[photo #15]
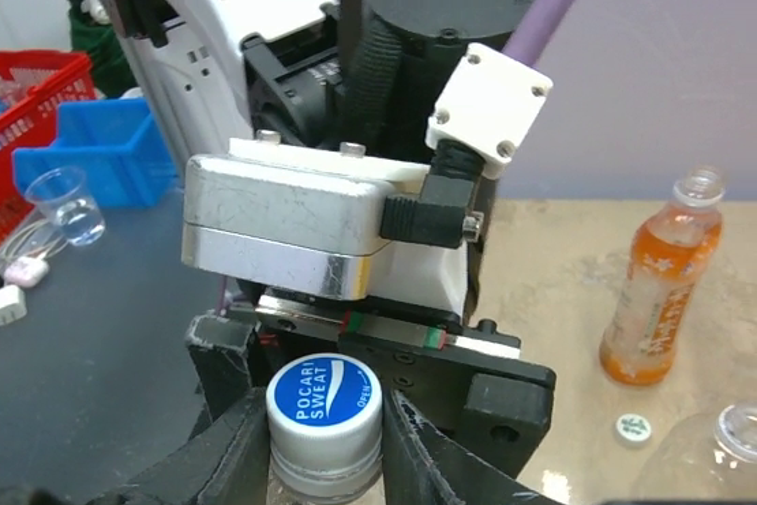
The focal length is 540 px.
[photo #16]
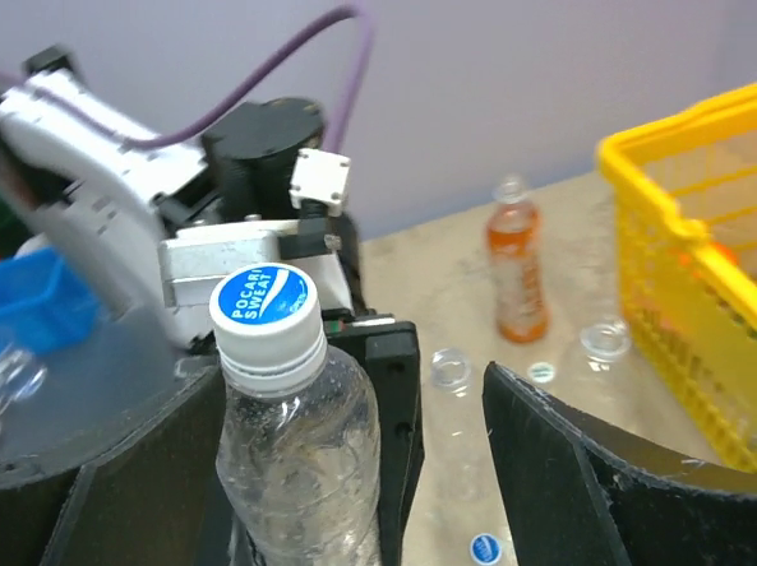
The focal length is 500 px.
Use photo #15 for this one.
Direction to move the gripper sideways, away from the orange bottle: left.
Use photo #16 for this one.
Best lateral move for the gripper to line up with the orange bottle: right.
